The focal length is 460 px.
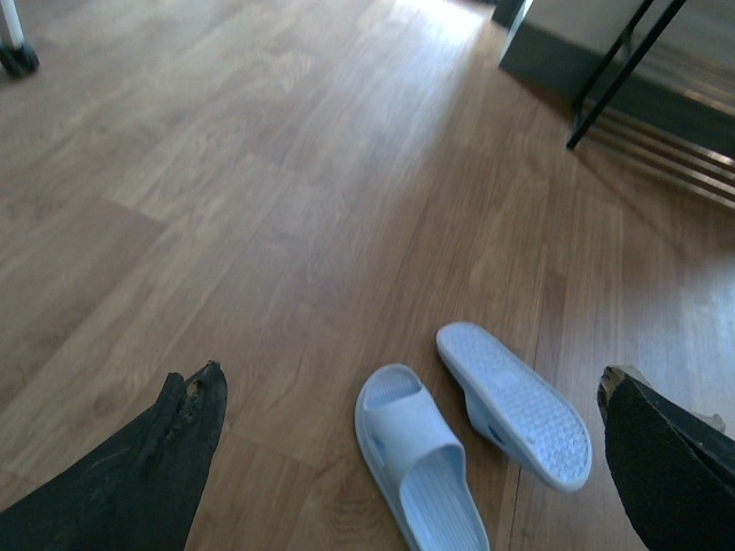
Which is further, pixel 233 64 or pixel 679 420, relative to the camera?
pixel 233 64

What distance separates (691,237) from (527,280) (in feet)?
1.436

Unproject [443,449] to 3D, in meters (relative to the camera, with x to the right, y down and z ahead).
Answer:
(0.084, 0.184, 0.498)

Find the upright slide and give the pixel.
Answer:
[417,476]

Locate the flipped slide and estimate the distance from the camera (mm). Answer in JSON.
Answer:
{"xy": [513, 403], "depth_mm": 502}

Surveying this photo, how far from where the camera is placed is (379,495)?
493mm

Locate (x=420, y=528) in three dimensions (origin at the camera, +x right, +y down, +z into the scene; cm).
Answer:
(5.4, 24.9, 45.7)

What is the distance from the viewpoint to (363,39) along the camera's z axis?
1.059m

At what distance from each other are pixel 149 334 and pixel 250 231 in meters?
0.200

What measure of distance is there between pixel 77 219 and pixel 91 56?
1.270 ft

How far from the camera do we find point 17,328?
1.651ft

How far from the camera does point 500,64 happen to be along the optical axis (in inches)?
44.87

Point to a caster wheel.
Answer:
(17, 57)

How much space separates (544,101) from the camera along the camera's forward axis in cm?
108.8

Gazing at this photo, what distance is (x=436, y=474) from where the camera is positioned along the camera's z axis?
487 millimetres

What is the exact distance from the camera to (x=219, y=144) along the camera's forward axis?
2.437ft

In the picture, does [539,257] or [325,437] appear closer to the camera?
[325,437]

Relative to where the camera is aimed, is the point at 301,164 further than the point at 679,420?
Yes

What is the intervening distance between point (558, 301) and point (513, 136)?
41.8 centimetres

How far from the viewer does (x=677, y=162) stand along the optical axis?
1.056 meters
